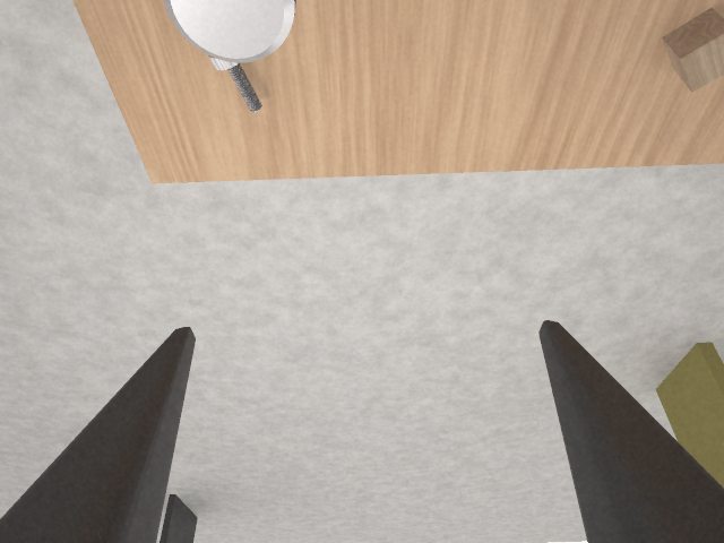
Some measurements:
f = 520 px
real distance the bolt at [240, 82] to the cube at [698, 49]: 30 centimeters
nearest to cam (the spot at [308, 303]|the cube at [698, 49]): the cube at [698, 49]
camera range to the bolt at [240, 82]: 36 centimeters
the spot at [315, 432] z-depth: 233 centimeters
